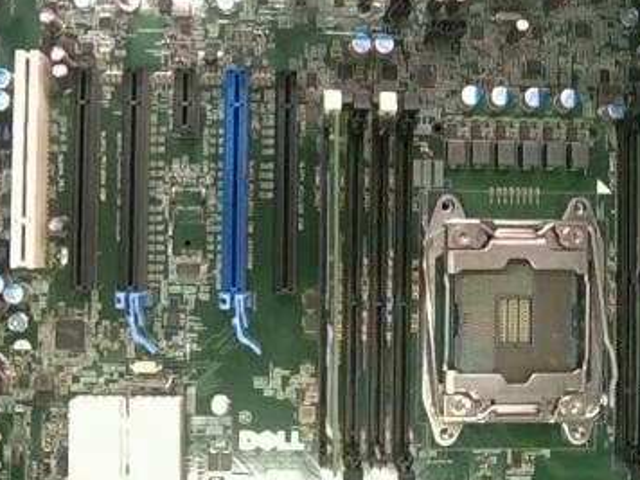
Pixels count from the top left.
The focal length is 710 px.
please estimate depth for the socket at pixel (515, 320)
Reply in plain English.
It's roughly 11.6 inches from the lens.

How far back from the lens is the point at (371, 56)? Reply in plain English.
Its depth is about 11.7 inches.

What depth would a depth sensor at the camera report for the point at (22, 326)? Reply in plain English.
The camera is 11.3 inches from the point at (22, 326).

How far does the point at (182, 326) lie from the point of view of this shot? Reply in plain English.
Depth: 11.5 inches.

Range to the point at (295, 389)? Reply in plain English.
I'd say 11.5 inches.

